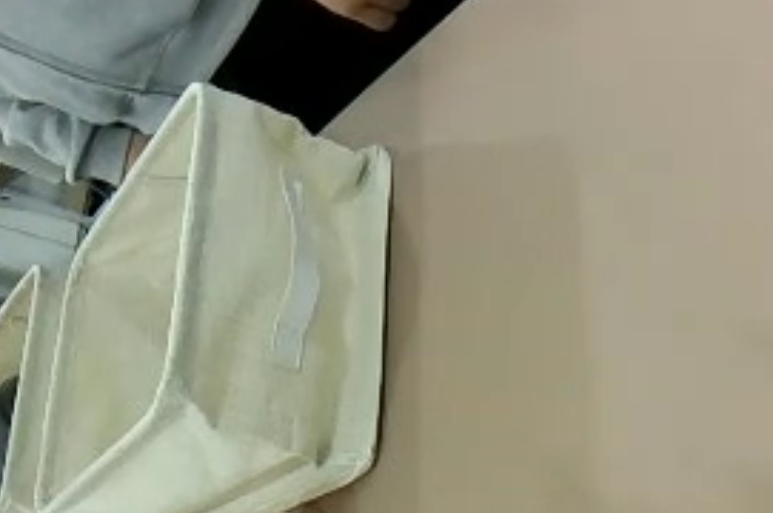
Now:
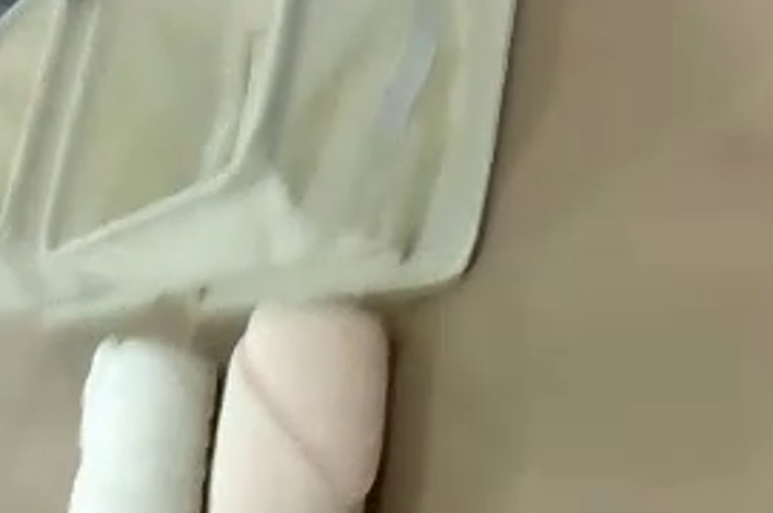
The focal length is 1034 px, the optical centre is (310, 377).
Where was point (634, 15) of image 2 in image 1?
[477, 223]
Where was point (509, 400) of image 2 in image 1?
out of view
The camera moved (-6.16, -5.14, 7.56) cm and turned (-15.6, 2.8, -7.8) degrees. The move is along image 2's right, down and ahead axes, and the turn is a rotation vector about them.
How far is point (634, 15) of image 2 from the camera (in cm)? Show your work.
Match in image 1: (477, 223)
Lens distortion: too large to triangulate
Depth ≈ 42.8 cm
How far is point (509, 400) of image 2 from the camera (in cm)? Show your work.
Match in image 1: out of view, so can't triangulate
Depth ≈ 44.5 cm
